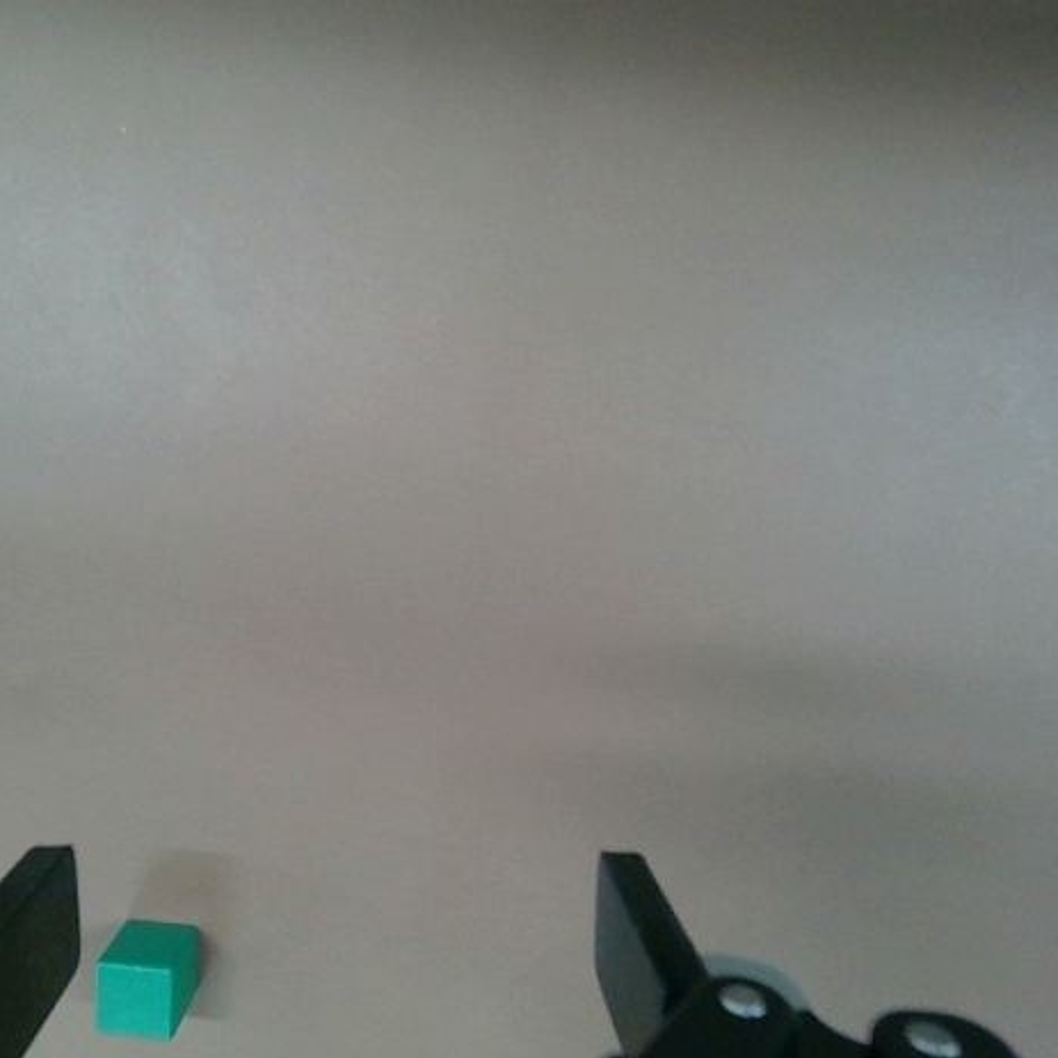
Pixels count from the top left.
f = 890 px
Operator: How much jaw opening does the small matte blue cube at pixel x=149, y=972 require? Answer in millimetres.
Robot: 64 mm, roughly.
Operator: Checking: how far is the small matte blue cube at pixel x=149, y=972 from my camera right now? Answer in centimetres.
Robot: 53.7 cm from the camera.
